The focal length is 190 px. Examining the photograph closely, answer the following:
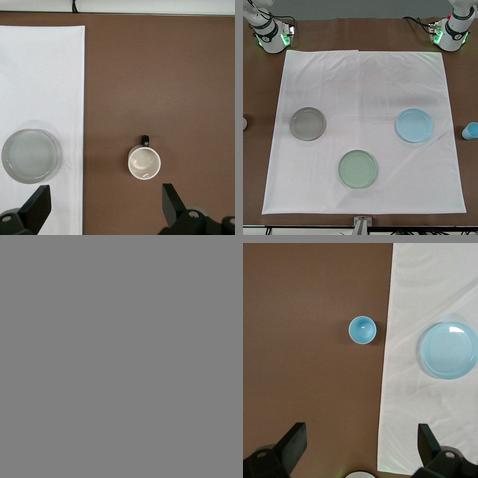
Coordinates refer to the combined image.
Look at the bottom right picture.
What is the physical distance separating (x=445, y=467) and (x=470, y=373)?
59.7 cm

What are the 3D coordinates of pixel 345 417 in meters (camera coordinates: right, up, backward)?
(-0.051, -0.198, -0.666)

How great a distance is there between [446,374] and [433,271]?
0.326 meters

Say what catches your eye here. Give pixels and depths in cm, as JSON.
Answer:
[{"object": "blue plate", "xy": [449, 349], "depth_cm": 58.9}]

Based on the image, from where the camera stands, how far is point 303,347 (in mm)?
642

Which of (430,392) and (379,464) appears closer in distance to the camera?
(430,392)

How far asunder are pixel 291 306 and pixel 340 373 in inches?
10.45

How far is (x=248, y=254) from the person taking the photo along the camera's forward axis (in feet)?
2.010

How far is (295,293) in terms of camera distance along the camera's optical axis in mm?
617

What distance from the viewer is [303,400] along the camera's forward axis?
67.1cm

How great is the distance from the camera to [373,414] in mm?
654

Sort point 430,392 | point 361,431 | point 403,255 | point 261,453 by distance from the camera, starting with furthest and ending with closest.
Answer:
point 361,431 → point 430,392 → point 403,255 → point 261,453

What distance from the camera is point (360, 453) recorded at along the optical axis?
68.3 centimetres

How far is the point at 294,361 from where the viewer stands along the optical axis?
0.652m

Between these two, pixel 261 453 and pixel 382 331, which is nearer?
pixel 261 453

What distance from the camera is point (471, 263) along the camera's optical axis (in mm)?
546

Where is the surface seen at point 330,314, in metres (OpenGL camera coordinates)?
(-0.095, 0.146, -0.617)

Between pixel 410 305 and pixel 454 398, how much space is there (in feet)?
1.114
